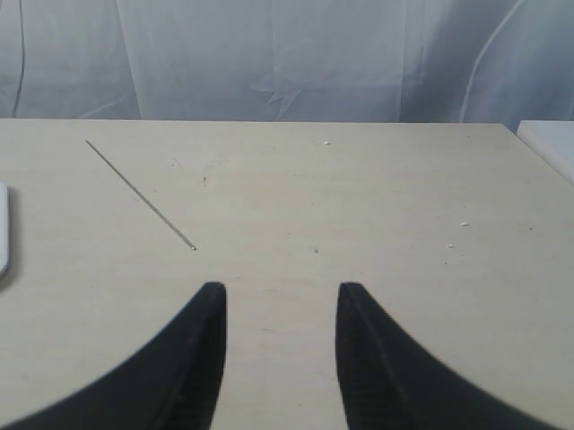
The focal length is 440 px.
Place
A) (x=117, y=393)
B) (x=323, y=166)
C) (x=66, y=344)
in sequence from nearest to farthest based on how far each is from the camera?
(x=117, y=393) → (x=66, y=344) → (x=323, y=166)

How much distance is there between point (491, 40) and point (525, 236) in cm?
39.9

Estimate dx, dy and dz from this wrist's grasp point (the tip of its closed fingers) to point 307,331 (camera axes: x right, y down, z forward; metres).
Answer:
(0.017, 0.072, 0.221)

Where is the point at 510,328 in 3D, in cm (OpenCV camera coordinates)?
(17.6, 10.3, 34.9)

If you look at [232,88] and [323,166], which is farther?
[232,88]

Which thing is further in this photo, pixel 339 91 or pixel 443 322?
pixel 339 91

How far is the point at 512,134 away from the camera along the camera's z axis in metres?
0.656

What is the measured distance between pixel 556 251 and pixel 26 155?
0.613 metres

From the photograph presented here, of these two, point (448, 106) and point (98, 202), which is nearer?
point (98, 202)

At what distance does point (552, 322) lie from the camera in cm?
35.6

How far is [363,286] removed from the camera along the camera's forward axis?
0.381 metres

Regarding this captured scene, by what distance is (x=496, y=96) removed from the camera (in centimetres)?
75.6

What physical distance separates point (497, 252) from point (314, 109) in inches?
16.57

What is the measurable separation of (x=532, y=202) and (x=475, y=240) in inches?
4.52

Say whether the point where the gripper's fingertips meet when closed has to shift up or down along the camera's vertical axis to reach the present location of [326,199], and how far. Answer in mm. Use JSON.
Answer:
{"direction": "up", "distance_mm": 29}

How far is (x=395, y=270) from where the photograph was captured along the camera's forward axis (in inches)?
15.85

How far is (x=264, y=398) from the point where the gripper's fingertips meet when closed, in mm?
202

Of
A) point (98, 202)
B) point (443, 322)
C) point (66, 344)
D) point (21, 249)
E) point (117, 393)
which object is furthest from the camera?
point (98, 202)

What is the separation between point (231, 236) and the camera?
0.436 meters

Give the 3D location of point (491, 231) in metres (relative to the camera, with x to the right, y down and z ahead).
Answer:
(0.211, 0.036, 0.456)

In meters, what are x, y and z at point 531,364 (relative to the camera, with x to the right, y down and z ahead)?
(0.177, 0.121, 0.322)

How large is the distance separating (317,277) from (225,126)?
33.9 cm

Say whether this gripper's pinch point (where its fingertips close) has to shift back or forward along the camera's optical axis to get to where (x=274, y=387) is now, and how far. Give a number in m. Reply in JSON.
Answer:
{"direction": "forward", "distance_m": 0.181}

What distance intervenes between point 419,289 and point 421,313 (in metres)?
0.026

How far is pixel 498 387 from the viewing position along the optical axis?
1.002 feet

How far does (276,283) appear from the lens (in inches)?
15.09

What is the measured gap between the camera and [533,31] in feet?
2.309
